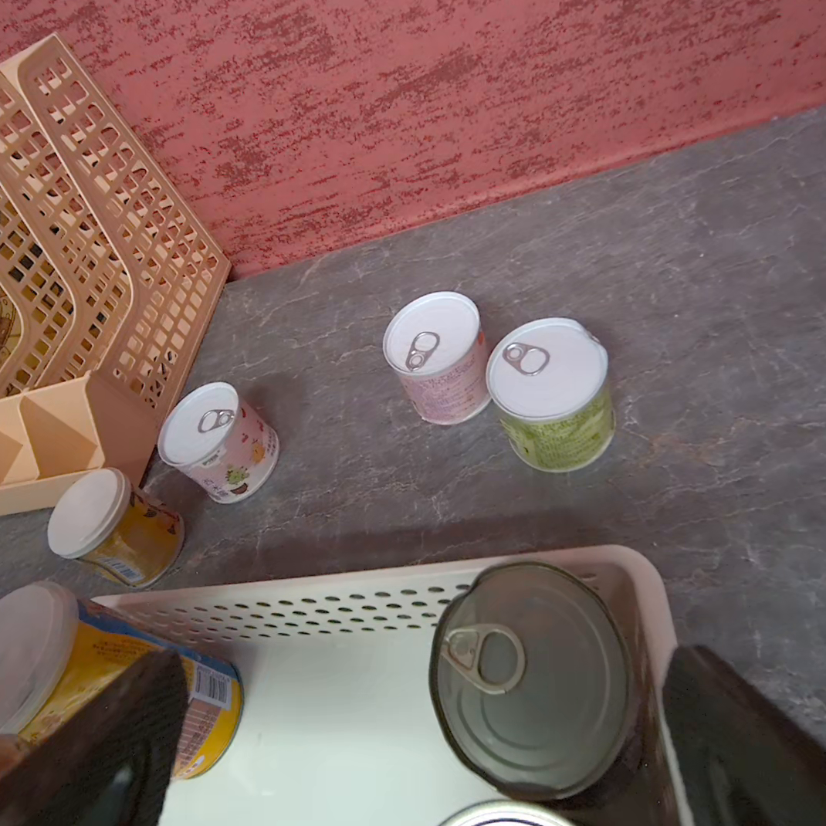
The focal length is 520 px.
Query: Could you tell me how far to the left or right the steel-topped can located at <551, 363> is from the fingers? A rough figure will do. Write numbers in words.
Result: Eight centimetres right
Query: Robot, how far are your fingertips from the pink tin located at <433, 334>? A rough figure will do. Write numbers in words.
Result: Thirty centimetres
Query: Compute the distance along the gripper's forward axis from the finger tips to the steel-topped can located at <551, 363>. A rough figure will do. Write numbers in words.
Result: Twenty-four centimetres
